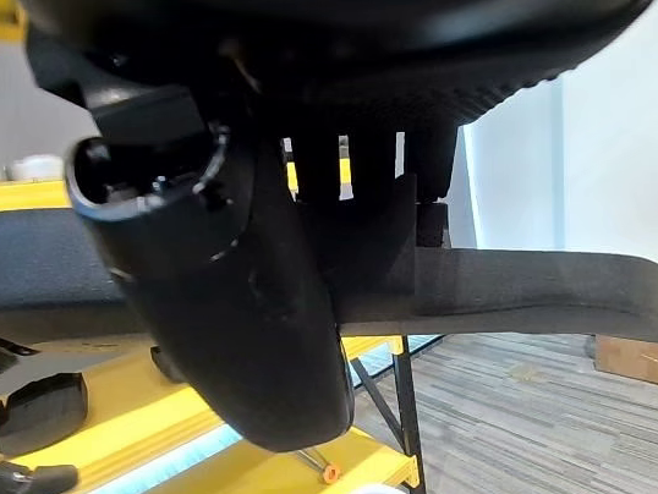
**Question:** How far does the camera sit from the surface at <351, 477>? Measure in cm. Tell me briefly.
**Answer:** Close to 88.3 cm.

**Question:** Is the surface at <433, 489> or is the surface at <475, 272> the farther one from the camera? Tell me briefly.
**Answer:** I think the surface at <433, 489>.

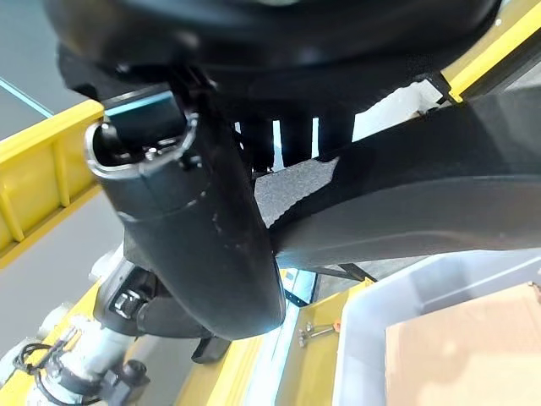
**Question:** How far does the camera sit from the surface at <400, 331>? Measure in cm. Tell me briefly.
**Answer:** Close to 52.1 cm.

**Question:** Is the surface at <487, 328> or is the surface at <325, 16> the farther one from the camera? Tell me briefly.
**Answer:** I think the surface at <487, 328>.

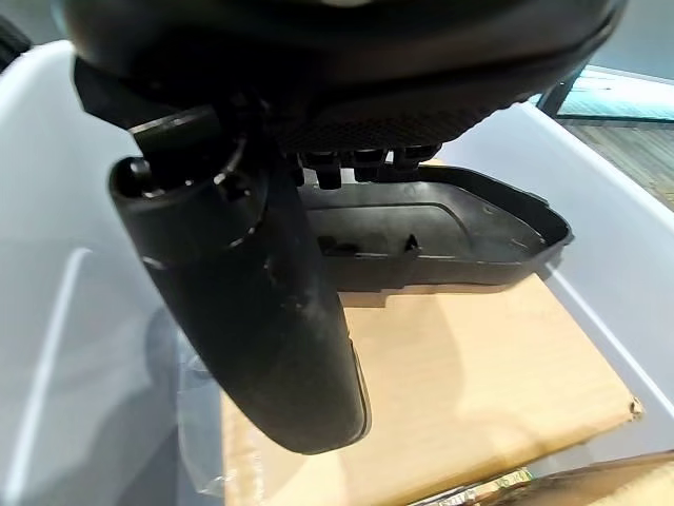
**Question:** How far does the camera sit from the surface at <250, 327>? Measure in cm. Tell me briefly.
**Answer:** Close to 6.8 cm.

